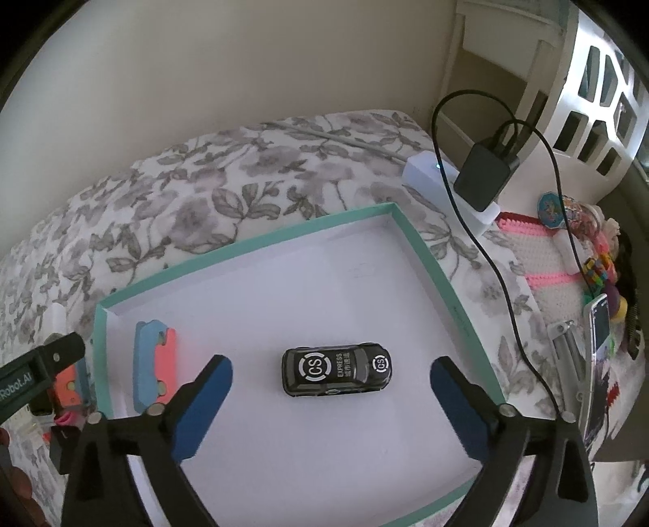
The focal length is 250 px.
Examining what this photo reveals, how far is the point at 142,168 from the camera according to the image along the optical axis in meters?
0.286

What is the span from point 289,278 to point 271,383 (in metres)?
0.083

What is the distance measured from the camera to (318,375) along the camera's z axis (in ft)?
0.457

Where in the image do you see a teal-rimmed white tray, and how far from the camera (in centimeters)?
[252, 243], 18.6 centimeters

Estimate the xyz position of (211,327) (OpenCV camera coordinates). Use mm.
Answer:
(-92, 32, 179)

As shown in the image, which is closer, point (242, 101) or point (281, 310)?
point (281, 310)

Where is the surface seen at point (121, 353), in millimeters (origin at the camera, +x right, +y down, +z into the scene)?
(-189, 61, 163)

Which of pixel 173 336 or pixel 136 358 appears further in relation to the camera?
pixel 173 336

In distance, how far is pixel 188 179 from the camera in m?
0.262

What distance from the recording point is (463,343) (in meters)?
0.167

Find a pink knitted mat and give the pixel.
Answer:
(544, 251)

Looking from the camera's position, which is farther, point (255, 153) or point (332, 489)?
point (255, 153)

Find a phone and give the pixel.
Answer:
(596, 353)

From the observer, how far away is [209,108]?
1.014 ft

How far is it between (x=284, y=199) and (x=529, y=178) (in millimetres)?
304

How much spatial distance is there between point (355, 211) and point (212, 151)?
245 millimetres

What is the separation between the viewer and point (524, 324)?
187 millimetres

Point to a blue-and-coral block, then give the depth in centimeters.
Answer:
[156,359], 13.6 centimeters

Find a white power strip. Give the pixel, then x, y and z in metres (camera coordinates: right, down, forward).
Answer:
(423, 174), at (0.101, -0.120, 0.235)

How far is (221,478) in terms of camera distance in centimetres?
12.7

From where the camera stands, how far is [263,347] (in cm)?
17.4

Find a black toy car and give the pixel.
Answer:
[337, 371]

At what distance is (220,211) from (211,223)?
0.016m
